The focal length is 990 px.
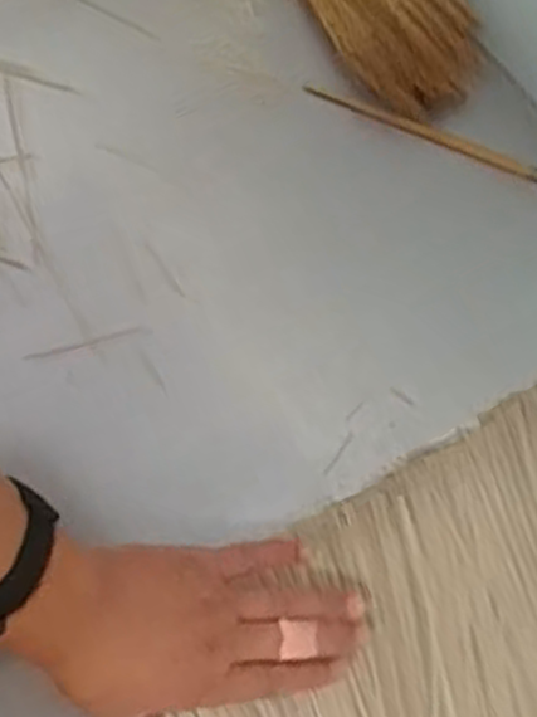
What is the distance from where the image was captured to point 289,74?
0.70 meters

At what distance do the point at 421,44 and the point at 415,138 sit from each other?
6.4 centimetres

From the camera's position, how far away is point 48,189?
68.4 cm

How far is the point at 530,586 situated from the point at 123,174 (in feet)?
1.25

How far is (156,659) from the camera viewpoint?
0.53m

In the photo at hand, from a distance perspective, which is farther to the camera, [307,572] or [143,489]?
[143,489]

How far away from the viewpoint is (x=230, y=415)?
68.6cm

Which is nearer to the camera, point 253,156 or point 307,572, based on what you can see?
point 307,572

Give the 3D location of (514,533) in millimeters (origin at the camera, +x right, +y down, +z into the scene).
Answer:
(154, 109, 635)

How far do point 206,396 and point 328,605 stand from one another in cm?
17.3

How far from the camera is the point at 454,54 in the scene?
26.54 inches

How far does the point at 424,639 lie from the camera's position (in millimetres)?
622

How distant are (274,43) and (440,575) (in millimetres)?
385

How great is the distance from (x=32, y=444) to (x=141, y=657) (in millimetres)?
202

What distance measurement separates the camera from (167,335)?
67.2cm

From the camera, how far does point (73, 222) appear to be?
67.5 cm

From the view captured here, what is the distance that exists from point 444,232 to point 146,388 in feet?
0.76

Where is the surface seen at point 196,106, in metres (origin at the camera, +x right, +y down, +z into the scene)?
(-0.051, -0.181, 0.698)

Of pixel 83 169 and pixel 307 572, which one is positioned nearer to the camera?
pixel 307 572

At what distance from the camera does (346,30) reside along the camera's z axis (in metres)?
0.69

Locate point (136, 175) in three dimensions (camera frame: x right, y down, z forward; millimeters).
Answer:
(-92, -128, 682)
